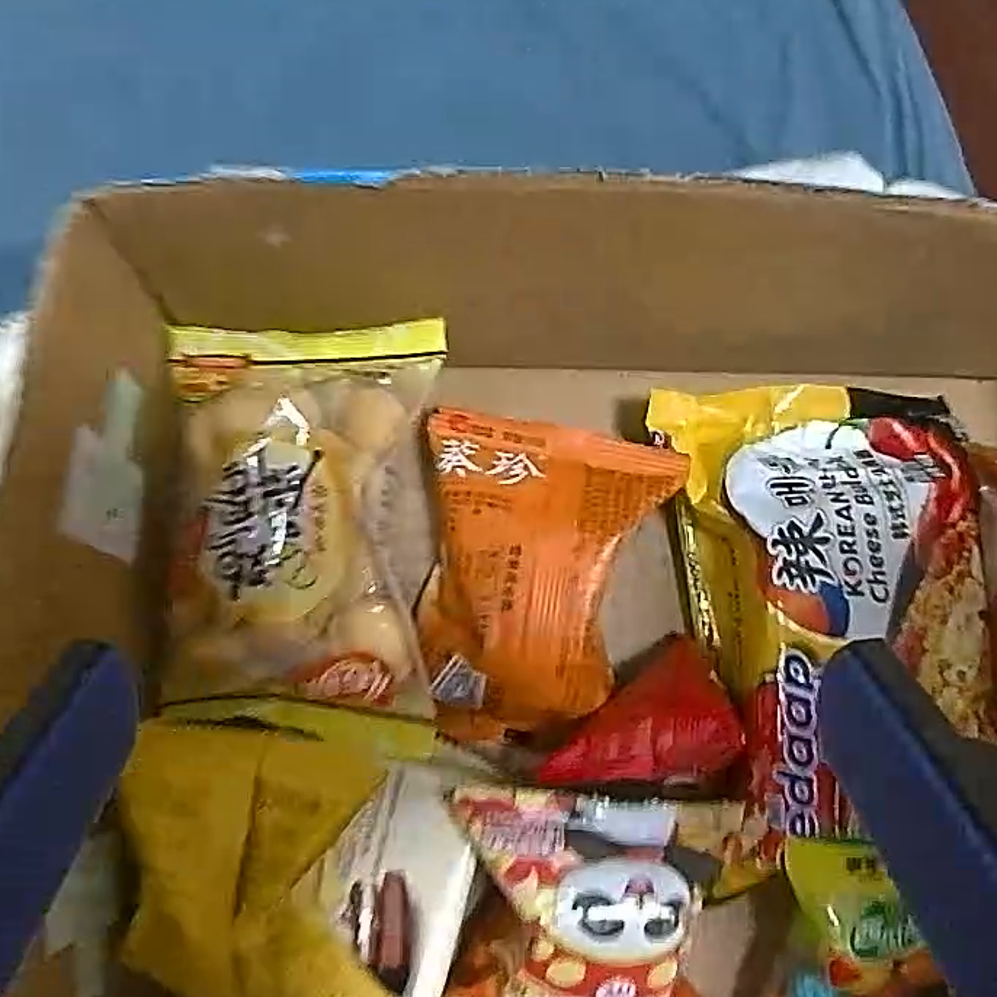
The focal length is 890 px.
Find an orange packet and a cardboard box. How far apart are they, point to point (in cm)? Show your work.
Orange packet: at (526, 554), depth ≈ 24.8 cm
Cardboard box: at (614, 263), depth ≈ 23.6 cm
Gap in the image plane ≈ 8.3 cm
Depth gap = 24.8 - 23.6 = 1.2 cm
Straight-line distance = sqrt(gap in the image plane^2 + depth gap^2) = sqrt(8.3^2 + 1.2^2) = 8.4 cm
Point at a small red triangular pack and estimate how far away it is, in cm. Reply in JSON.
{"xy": [650, 721], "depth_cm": 23.2}
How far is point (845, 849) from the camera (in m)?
0.211
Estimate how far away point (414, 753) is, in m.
0.236
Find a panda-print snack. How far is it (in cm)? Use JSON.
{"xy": [599, 917], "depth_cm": 19.8}
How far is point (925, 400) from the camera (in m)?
0.277
